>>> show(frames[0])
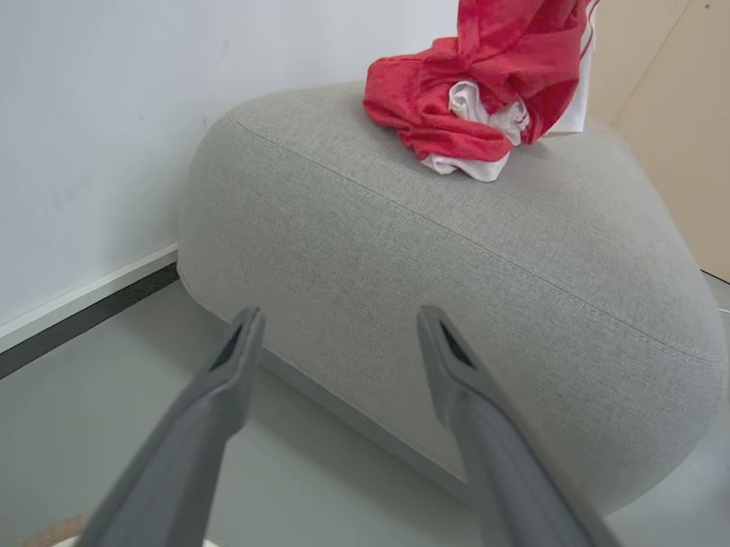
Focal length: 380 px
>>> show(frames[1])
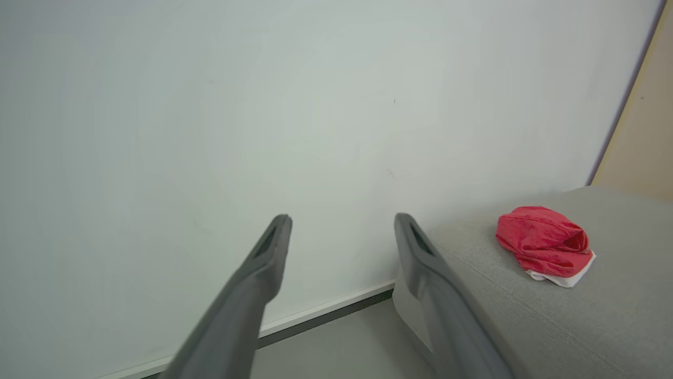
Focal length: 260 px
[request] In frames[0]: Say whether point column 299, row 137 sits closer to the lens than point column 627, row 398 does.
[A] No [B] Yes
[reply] [A]
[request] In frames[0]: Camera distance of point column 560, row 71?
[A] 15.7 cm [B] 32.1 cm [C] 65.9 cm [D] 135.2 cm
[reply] [B]
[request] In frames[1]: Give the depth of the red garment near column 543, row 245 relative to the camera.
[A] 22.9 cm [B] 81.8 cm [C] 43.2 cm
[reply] [C]
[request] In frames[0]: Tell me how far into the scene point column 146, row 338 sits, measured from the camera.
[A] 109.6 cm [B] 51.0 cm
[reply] [B]
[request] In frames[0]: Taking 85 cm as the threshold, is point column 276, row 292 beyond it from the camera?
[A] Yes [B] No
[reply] [B]
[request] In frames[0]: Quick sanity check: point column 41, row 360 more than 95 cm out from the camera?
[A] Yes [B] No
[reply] [B]
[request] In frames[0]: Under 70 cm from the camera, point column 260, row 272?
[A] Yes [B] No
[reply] [A]
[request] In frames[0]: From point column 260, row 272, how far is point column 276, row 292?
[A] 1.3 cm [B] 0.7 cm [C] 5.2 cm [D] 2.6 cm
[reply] [D]
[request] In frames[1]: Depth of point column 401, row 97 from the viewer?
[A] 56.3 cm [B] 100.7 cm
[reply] [A]
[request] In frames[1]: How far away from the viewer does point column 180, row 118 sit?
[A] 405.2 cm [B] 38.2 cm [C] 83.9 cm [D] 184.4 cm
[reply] [B]
